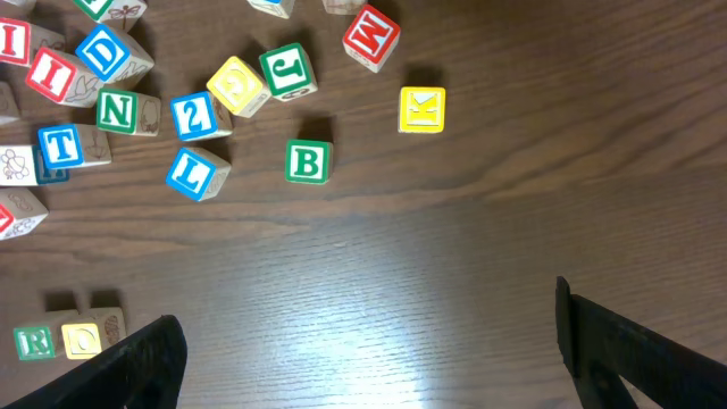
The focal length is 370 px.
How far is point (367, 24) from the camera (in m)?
0.249
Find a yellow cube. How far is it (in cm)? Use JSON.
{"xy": [423, 100], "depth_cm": 25.4}
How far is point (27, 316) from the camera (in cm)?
32.4
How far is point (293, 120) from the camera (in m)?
0.291
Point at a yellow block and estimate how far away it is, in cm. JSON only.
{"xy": [82, 339], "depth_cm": 29.2}
